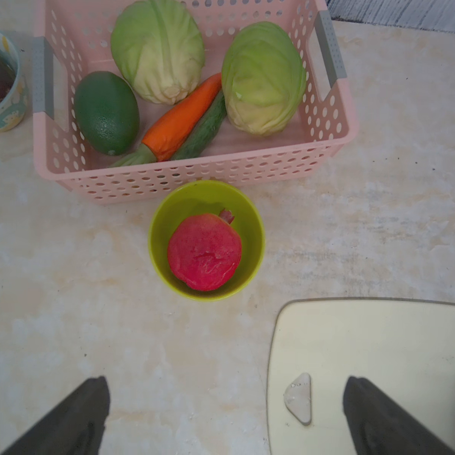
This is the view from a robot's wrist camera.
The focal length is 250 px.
Prompt: Along the gripper's forward direction, how far do the fingertips have left to the cutting board at <378, 346> (cm)?
Response: About 12.9 cm.

Prompt: Which way should I jog the tool to line it up with the cutting board at <378, 346>, left or right?
Response: Right.

